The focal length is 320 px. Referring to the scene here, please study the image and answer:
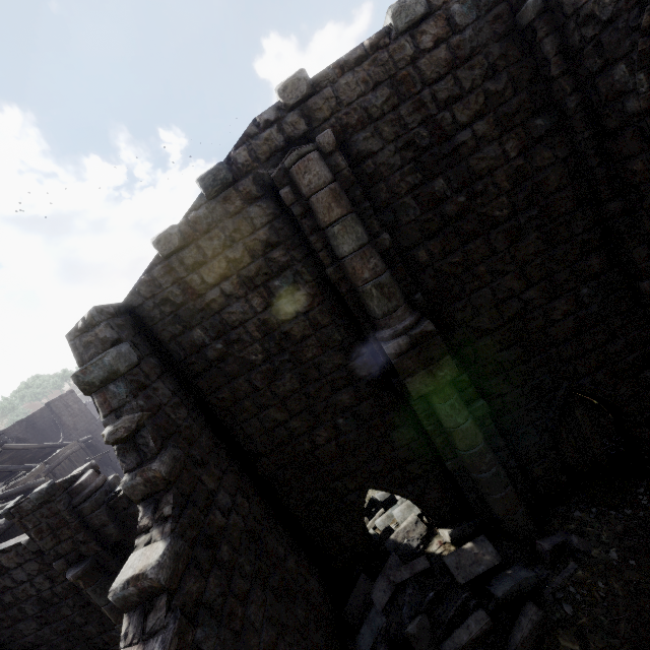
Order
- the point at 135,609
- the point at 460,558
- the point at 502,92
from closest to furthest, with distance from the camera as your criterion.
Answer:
the point at 135,609
the point at 502,92
the point at 460,558

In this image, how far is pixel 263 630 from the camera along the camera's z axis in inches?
214

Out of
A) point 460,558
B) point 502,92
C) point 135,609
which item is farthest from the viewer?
point 460,558

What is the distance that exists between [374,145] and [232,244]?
3.30 metres

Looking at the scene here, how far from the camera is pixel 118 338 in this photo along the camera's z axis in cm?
609

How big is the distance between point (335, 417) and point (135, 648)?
181 inches

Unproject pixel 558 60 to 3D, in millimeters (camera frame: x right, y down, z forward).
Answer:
(3889, -4414, 5422)

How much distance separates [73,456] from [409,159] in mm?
32639

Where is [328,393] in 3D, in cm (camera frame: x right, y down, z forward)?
(8, 152, 718)

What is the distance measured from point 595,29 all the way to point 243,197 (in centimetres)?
611

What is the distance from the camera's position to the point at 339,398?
284 inches

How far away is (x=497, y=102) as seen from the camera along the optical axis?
589cm

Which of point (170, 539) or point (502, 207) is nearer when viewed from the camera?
point (170, 539)

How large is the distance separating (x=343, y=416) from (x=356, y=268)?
3376 mm

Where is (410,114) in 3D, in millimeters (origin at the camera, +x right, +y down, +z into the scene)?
(1573, -3863, 5957)

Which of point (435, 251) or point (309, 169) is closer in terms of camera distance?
point (309, 169)

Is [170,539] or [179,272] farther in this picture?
[179,272]

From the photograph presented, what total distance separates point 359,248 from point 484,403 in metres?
4.15

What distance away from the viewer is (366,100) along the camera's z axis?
591 centimetres

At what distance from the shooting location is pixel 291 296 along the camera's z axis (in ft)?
22.0

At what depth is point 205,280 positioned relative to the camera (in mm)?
6648

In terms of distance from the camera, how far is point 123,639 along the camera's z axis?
13.8 feet

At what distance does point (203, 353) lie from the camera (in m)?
7.00
